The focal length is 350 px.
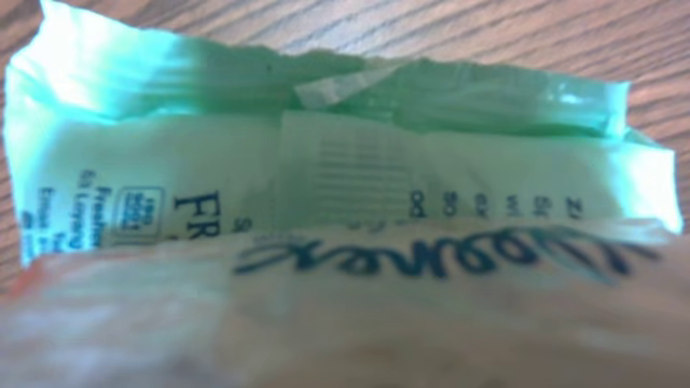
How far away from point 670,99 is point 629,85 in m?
0.022

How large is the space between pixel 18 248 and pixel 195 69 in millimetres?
125

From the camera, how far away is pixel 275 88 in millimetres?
148

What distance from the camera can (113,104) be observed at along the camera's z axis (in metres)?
0.136

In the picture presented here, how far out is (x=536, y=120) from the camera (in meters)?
0.155

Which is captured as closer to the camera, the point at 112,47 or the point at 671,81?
the point at 112,47

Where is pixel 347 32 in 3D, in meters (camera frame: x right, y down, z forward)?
(0.001, -0.073, 0.156)

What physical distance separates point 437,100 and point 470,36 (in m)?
0.033

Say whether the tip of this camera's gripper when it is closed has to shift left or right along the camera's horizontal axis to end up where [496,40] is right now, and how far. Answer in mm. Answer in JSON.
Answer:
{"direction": "right", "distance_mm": 69}

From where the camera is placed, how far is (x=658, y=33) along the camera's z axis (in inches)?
6.22

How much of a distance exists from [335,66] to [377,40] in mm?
23

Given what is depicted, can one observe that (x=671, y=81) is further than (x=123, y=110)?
Yes

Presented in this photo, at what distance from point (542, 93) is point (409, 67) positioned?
0.202ft

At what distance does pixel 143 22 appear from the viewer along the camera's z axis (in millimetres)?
154

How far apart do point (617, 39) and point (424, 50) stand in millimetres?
89

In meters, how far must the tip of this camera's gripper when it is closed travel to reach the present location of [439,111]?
0.104

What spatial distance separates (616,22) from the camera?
0.157 m

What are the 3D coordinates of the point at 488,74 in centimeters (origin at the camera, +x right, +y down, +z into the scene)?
(6.4, -5.4, 15.7)

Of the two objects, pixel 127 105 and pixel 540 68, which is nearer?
pixel 127 105

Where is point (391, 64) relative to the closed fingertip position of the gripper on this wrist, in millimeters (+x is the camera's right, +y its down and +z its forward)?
(21, -93, 62)

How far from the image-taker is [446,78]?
0.157 meters

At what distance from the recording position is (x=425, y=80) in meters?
0.157

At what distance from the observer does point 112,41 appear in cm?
14.0

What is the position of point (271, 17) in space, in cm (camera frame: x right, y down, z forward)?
(-3.4, -7.9, 15.5)
